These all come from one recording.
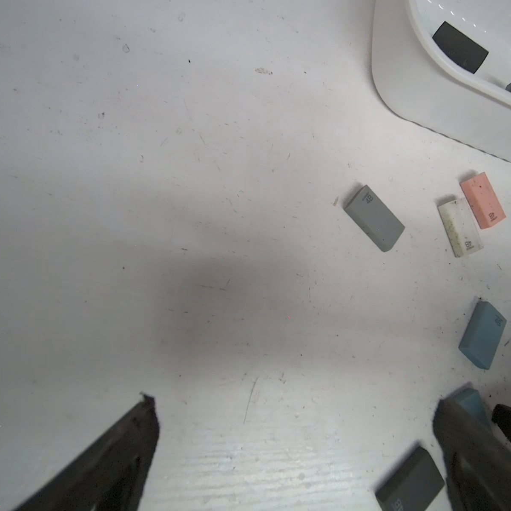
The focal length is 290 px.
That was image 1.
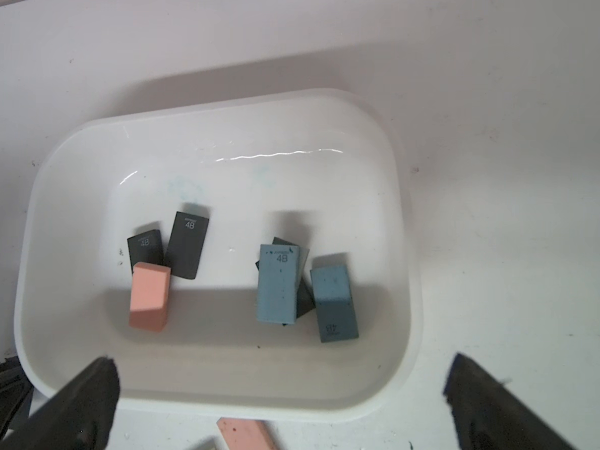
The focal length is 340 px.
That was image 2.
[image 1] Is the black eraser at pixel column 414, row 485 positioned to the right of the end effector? yes
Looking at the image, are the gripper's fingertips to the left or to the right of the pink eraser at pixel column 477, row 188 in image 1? left
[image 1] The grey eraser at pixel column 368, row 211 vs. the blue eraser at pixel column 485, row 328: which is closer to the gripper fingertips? the grey eraser
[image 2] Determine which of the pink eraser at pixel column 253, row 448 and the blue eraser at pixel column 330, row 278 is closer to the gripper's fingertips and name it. the blue eraser
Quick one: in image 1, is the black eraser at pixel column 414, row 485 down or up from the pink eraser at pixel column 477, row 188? down
